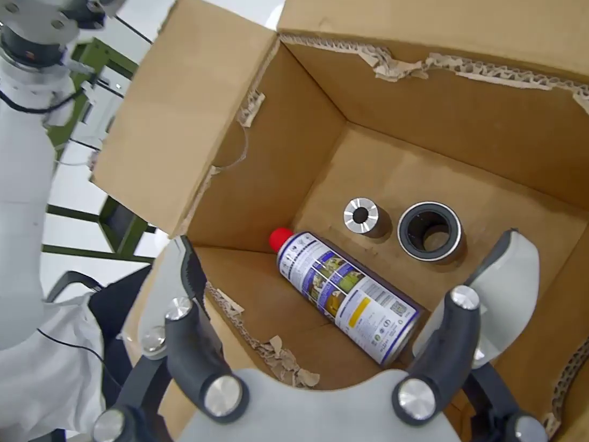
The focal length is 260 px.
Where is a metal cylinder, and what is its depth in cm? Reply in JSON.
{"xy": [366, 219], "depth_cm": 28.4}
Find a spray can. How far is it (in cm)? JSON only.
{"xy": [378, 316], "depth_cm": 22.9}
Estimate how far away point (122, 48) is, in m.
1.192
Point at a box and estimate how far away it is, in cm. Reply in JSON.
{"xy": [512, 87], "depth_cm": 13.3}
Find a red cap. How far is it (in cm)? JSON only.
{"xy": [280, 235], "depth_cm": 32.4}
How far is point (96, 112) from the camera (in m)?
1.318
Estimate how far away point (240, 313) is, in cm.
20.3
